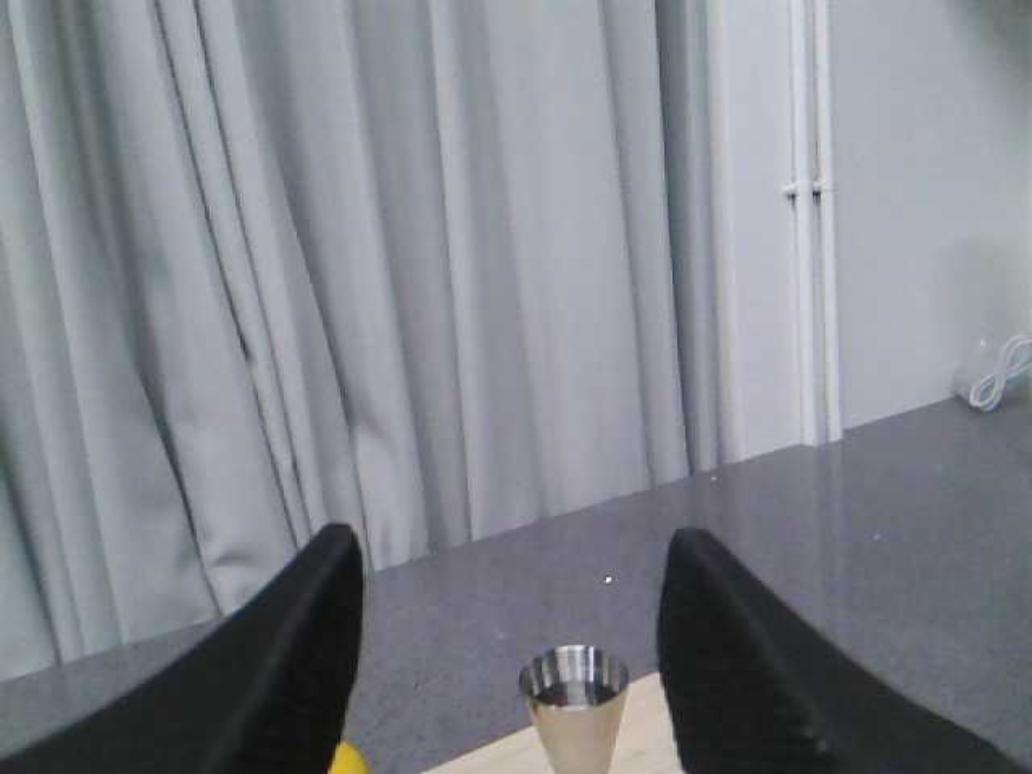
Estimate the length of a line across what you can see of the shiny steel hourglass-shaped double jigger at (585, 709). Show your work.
Physical size ~ 3.6 cm
Endpoints: (529, 709), (621, 709)
Size in the image = 621 - 529 = 92 px
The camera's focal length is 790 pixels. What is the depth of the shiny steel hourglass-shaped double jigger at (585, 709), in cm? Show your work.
Distance = focal length * physical size / size in the image = 790 * 3.6 / 92 = 30.9 cm
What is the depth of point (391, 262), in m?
0.76
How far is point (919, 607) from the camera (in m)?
0.63
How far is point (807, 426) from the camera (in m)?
1.08
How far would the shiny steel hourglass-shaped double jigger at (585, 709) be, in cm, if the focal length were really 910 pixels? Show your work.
Distance = focal length * physical size / size in the image = 910 * 3.6 / 92 = 35.6 cm
